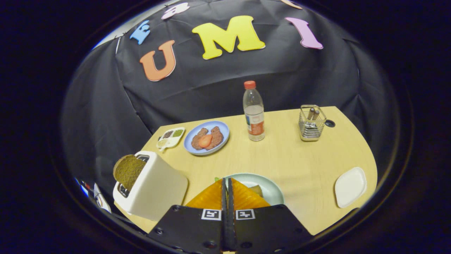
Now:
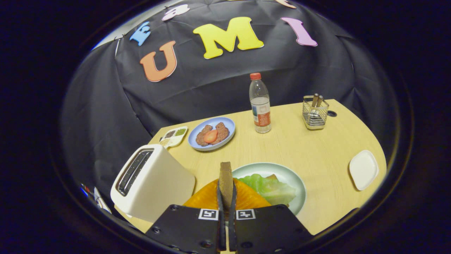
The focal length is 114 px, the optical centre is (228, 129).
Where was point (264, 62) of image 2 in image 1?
[264, 64]
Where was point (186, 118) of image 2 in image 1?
[185, 118]
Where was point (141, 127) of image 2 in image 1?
[142, 124]
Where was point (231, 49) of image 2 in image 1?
[230, 50]
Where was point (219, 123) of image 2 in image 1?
[214, 127]
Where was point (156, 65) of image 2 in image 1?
[155, 64]
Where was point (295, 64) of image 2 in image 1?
[298, 68]
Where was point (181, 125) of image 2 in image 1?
[179, 125]
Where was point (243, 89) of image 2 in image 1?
[240, 93]
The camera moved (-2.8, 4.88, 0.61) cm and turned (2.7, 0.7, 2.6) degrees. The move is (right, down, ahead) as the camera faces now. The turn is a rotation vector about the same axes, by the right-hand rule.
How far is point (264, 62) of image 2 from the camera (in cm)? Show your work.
Same point in image 1: (264, 64)
Lens distortion: too large to triangulate
Depth by eye ≈ 52.0 cm
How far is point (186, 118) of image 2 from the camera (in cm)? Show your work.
Same point in image 1: (185, 118)
Lens distortion: small
Corrected for the turn = (185, 118) rotated by (-2.7, -0.7, -2.6) degrees = (183, 125)
Shift in y = 125 - 118 = 7 px, too small to triangulate
Depth by eye ≈ 78.6 cm
